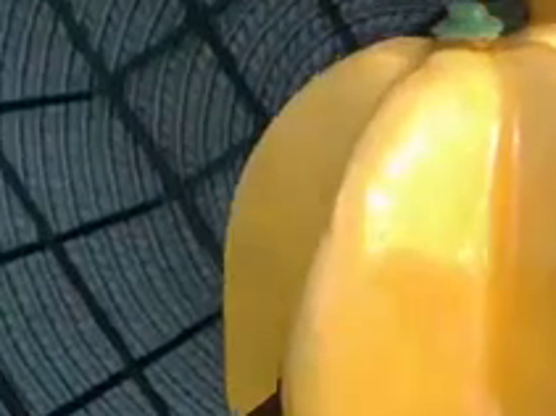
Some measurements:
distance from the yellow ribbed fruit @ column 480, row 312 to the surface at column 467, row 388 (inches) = 0.3
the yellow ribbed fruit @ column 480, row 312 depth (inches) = 3.1
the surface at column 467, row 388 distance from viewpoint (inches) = 3.1
